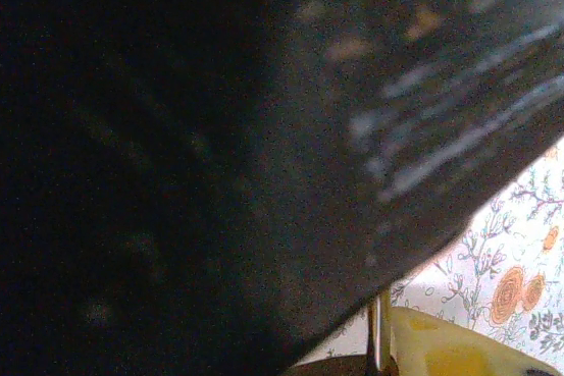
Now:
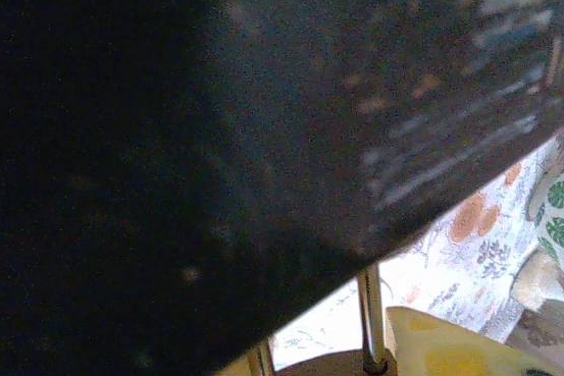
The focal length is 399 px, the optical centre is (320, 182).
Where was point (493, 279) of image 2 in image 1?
[554, 352]
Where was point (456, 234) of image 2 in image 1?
[498, 316]
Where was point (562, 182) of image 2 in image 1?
out of view
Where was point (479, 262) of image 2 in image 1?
[533, 338]
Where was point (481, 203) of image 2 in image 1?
[521, 277]
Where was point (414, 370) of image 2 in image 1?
on the gripper
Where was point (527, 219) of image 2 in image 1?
out of view
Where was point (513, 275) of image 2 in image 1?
out of view
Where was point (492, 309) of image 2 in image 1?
out of view
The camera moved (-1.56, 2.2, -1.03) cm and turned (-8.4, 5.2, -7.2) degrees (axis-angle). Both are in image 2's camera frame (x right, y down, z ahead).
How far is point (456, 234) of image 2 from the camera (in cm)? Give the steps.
Match in image 1: (498, 316)
Lens distortion: small
With the camera's turn undone = (498, 316) rotated by (8.4, -5.2, 7.2) degrees = (437, 268)
Disparity in y = 268 - 234 = 34 px
Pixels from centre = 268 - 182 = 86 px
Depth = (focal length × move down - pixels from centre × move ahead) / disparity = (399 × 2.2 - 86 × (-1.03)) / 34 = (877.8 - (-88.58)) / 34 = 966.38 / 34 = 28.4 cm
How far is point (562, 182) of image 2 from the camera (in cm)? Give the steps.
Match in image 1: out of view, so can't triangulate
Depth by eye ≈ 32.2 cm
